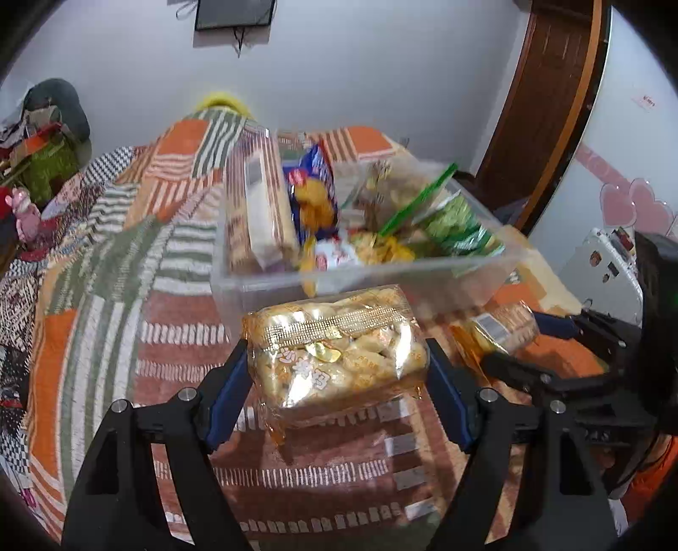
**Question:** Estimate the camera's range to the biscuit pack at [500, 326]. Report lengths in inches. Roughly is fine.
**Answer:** The camera is 6 in from the biscuit pack at [500, 326].

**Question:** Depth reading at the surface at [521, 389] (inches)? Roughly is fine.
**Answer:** It's 4 in away.

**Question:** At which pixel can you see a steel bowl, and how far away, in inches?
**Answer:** I don't see the steel bowl anywhere in the frame.

